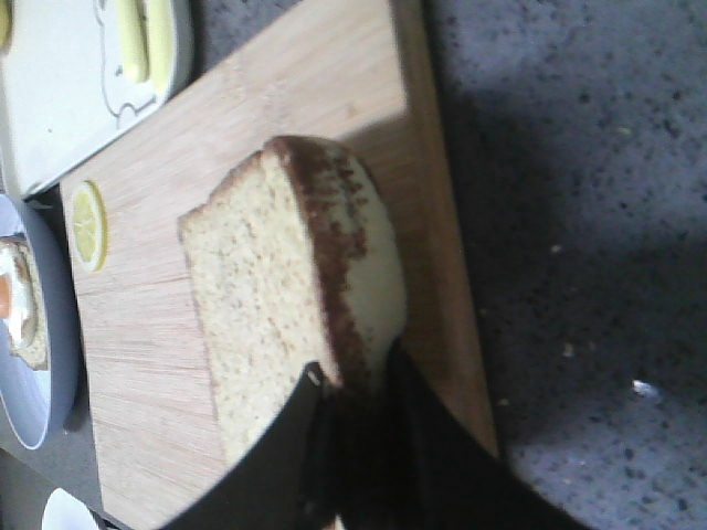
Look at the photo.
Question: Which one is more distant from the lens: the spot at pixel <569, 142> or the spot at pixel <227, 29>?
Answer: the spot at pixel <227, 29>

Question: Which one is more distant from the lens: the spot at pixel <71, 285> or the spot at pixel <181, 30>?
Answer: the spot at pixel <71, 285>

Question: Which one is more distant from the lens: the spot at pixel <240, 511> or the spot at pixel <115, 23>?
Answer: the spot at pixel <115, 23>

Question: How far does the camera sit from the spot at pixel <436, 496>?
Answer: 0.067m

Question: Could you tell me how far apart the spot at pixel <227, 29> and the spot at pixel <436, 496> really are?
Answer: 0.244m

